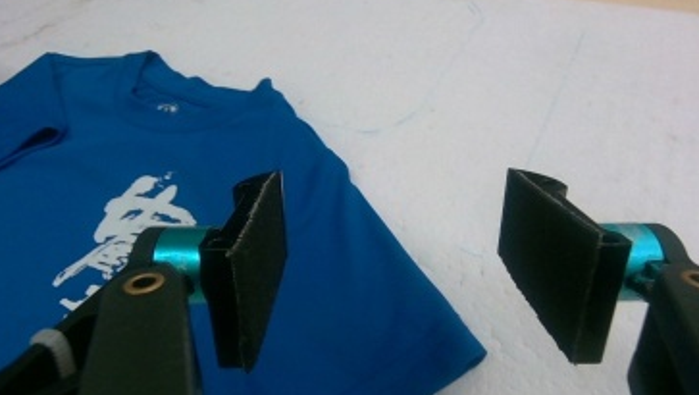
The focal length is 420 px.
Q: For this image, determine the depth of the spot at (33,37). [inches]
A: About 16.3 inches.
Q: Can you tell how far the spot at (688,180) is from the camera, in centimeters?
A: About 19.7 centimeters.
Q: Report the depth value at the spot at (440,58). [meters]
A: About 0.290 meters.
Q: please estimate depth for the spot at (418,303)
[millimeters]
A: About 169 millimeters.
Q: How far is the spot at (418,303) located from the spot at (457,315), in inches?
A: About 0.6 inches.
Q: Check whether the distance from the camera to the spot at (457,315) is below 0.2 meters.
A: Yes.
